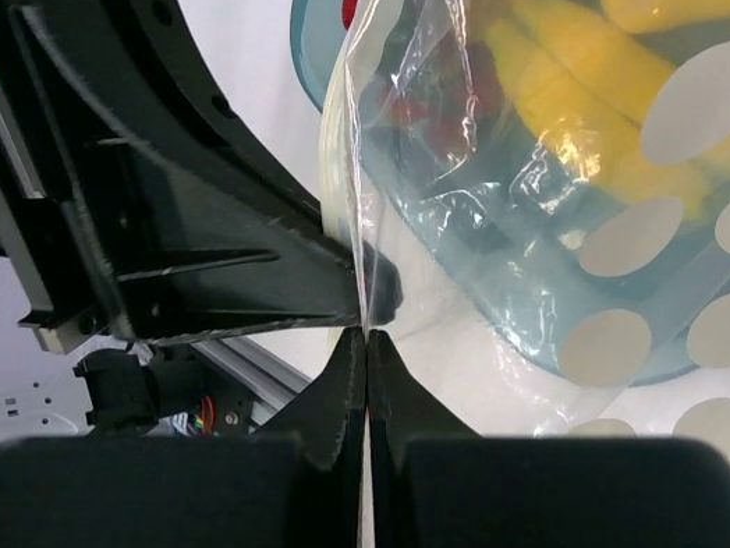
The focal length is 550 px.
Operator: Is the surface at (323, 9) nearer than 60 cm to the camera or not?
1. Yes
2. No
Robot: 1. Yes
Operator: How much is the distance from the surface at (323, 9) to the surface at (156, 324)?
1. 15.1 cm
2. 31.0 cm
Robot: 2. 31.0 cm
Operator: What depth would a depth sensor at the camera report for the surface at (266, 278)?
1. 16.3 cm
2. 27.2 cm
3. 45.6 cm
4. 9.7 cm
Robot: 1. 16.3 cm
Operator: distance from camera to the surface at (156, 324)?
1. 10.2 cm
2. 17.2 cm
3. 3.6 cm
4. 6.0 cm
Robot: 2. 17.2 cm
